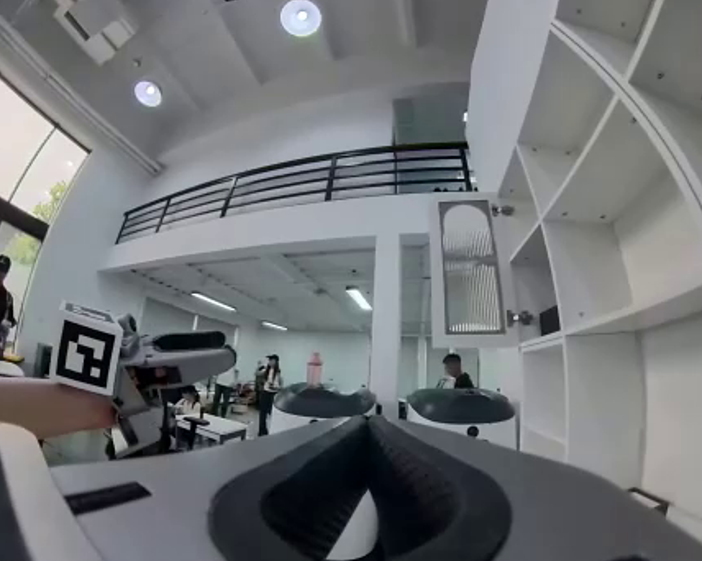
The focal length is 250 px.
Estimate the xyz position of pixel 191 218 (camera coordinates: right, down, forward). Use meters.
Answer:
(-2.459, -0.958, 3.437)

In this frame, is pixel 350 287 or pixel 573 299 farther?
pixel 350 287

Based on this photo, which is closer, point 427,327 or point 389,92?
point 389,92

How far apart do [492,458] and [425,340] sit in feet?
16.240

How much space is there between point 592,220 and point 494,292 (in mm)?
400

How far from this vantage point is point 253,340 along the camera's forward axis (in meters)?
6.182

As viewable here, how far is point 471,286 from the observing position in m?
0.832

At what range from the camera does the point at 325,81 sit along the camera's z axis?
11.195ft

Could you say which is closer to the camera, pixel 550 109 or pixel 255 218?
pixel 550 109

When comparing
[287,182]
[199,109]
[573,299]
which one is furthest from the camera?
[199,109]

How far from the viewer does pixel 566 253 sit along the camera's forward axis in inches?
20.34

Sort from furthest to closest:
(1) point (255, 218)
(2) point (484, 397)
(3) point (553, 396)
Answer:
(1) point (255, 218) > (2) point (484, 397) > (3) point (553, 396)

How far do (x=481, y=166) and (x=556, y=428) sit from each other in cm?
208.8

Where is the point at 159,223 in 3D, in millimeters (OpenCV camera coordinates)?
(-3221, -975, 3601)

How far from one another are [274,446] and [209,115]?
5.784 meters

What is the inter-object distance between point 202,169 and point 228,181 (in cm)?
95.6

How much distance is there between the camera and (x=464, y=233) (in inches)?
35.78

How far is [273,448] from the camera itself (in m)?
0.073

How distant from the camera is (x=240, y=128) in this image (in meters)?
3.790

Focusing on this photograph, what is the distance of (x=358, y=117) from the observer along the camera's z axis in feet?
10.893

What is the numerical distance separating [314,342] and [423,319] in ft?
8.793

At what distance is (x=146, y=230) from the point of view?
3.733 metres

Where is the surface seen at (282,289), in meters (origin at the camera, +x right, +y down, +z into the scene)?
(-1.207, 0.154, 4.315)
